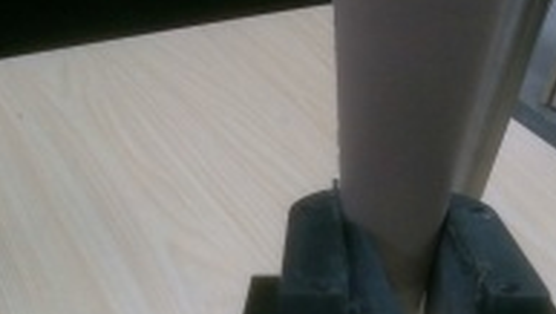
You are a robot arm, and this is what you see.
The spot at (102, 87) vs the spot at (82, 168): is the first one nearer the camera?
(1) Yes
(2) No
(2)

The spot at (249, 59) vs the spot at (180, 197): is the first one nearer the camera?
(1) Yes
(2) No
(2)

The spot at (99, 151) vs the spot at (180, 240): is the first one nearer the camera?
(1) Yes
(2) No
(2)

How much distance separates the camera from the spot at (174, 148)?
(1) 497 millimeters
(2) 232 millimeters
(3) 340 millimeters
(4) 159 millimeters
(1)

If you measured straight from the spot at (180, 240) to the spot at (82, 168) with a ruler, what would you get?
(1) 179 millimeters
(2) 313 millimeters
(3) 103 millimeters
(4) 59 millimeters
(3)

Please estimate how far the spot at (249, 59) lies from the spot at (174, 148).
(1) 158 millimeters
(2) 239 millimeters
(1)

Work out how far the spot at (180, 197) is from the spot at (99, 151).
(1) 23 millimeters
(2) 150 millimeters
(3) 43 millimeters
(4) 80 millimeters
(4)

